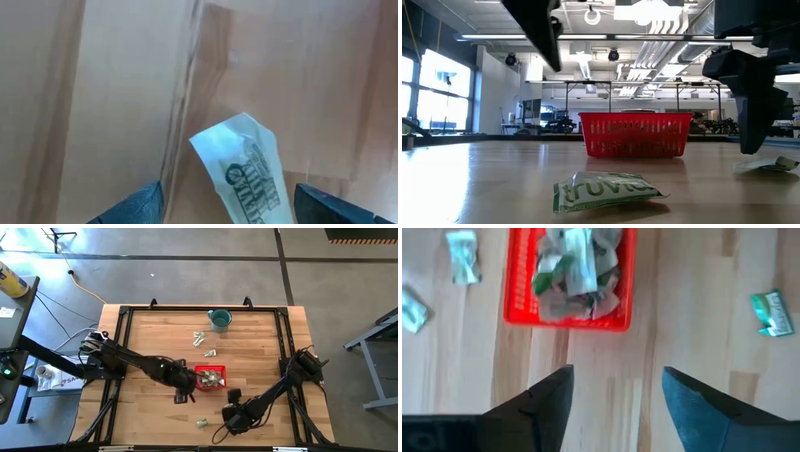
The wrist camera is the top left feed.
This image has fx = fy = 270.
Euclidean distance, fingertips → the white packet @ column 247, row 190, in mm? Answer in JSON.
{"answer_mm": 7}
